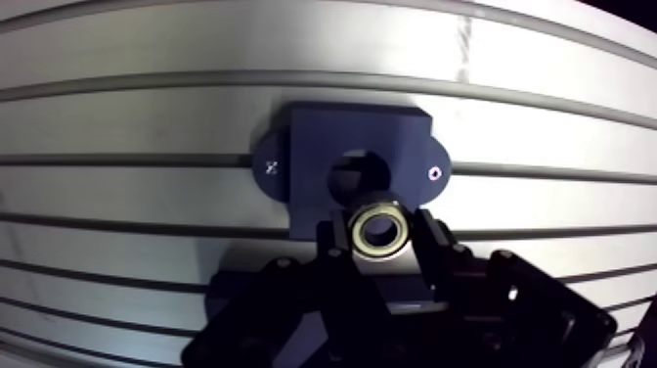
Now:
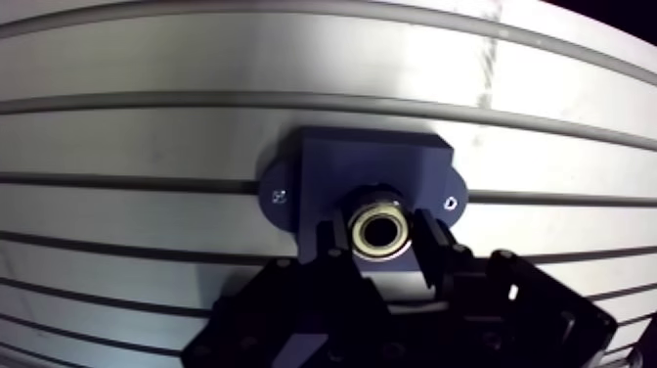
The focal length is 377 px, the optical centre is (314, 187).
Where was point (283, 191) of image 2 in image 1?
[275, 162]
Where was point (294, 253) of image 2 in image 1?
[287, 224]
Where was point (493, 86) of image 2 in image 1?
[469, 61]
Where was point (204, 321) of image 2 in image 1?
[203, 297]
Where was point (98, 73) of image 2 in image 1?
[105, 58]
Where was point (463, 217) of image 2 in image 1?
[448, 188]
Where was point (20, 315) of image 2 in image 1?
[25, 299]
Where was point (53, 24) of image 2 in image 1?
[63, 16]
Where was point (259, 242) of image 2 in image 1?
[254, 214]
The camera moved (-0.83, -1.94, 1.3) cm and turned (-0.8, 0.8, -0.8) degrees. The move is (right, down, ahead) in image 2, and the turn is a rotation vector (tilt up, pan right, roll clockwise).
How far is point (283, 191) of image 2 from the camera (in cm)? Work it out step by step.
Match in image 1: (275, 162)
Lens distortion: small
With the camera's turn undone = (275, 162) rotated by (0.8, -0.8, 0.8) degrees = (270, 156)
Parallax in y = 156 - 191 = -35 px
Pixels from centre = 156 - 187 = -31 px
Depth = (focal length * move down - pixels from centre * move ahead) / parallax = (377 * (-1.94) - (-31) * 1.3) / (-35) = (-731.38 - (-40.3)) / (-35) = -691.08 / (-35) = 19.7 cm
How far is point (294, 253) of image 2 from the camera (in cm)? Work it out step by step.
Match in image 1: (287, 224)
Lens distortion: small
With the camera's turn undone = (287, 224) rotated by (0.8, -0.8, 0.8) degrees = (281, 218)
Parallax in y = 218 - 253 = -35 px
Pixels from centre = 218 - 187 = 31 px
Depth = (focal length * move down - pixels from centre * move ahead) / parallax = (377 * (-1.94) - 31 * 1.3) / (-35) = (-731.38 - 40.3) / (-35) = -771.68 / (-35) = 22.0 cm
